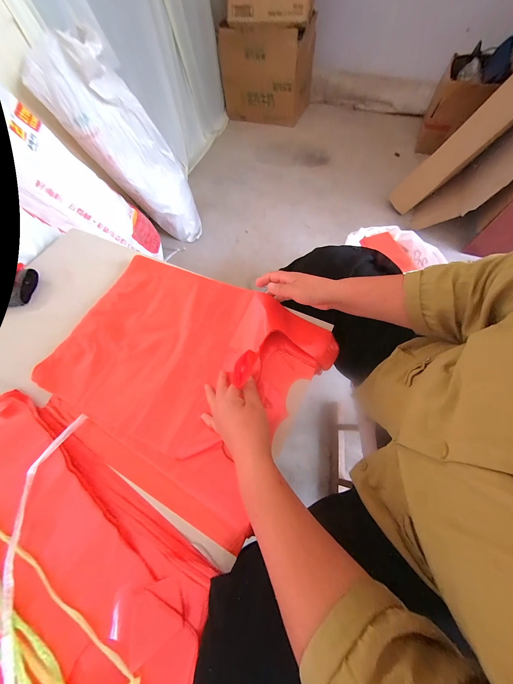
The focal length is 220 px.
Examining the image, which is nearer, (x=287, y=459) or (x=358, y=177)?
(x=287, y=459)

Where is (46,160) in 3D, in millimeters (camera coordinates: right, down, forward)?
(-598, -518, 630)

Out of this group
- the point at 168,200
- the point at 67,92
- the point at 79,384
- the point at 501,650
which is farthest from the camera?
the point at 168,200

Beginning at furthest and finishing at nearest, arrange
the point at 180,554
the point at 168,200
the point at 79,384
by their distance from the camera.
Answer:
the point at 168,200, the point at 79,384, the point at 180,554

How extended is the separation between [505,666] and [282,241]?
127.4 cm

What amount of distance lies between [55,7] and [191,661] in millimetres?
1511

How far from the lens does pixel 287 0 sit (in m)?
1.02

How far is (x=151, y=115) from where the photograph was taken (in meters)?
1.26

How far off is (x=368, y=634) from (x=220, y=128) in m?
2.21

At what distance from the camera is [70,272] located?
1.882ft

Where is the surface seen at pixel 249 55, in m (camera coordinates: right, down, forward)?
(-0.038, -1.605, 1.238)

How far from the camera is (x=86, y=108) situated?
2.209ft

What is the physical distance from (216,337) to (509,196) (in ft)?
3.86

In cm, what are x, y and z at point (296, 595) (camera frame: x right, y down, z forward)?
(3.7, 22.9, 19.9)

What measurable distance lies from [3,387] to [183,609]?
0.52 meters

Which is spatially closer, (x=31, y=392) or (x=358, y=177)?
(x=31, y=392)

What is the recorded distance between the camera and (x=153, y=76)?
3.800 feet

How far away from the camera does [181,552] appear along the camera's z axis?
30.9 centimetres

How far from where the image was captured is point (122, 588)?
0.949 ft

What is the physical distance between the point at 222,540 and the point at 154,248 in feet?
3.52

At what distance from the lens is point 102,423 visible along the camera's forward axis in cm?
38.8

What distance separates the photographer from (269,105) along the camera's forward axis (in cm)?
142.7
